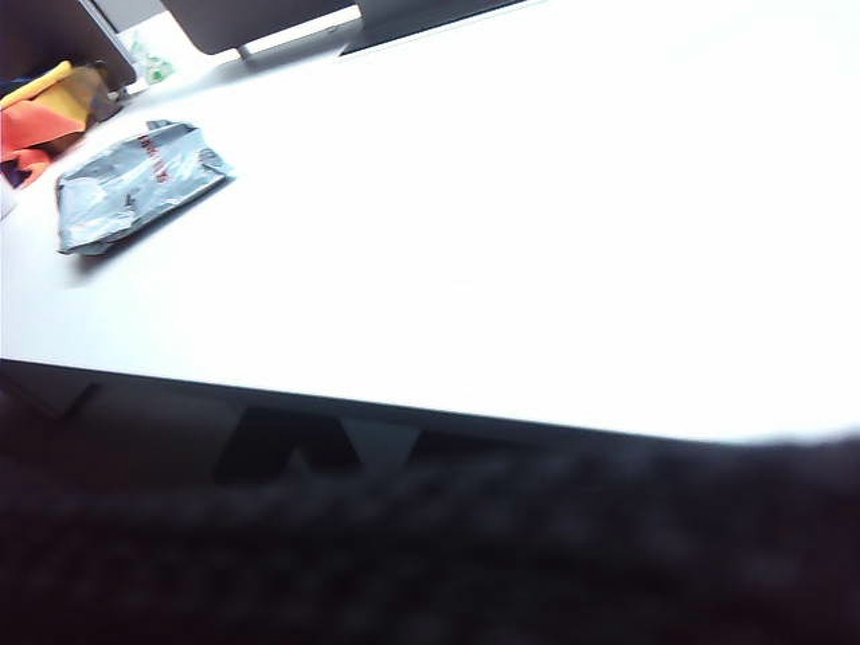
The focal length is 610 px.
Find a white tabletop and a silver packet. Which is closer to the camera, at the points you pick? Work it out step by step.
White tabletop: at (538, 202), depth ≈ 46.1 cm
Silver packet: at (133, 182), depth ≈ 78.5 cm
Compare the depths: 46.1 < 78.5
Answer: white tabletop
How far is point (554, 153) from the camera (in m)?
0.498
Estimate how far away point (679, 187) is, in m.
0.408
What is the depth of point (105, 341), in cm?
57.8
